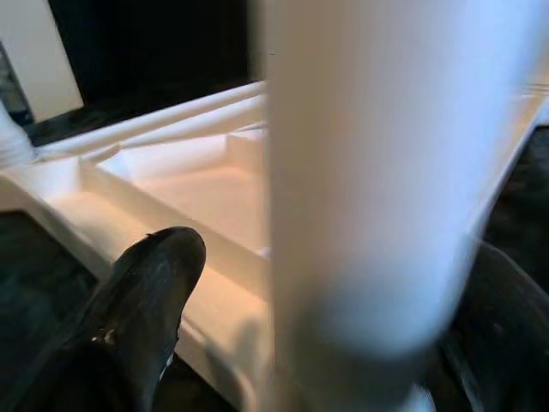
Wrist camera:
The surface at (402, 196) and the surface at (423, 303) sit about 0.021 meters from each other.
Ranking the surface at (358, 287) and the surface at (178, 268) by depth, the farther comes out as the surface at (178, 268).
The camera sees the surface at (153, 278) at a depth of 0.071 meters.
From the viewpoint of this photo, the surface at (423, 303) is 0.063 meters away.
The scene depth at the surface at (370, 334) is 0.065 meters.
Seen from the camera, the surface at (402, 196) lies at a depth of 0.057 meters.
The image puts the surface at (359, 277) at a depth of 0.061 meters.
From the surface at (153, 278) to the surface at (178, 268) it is 0.011 meters.
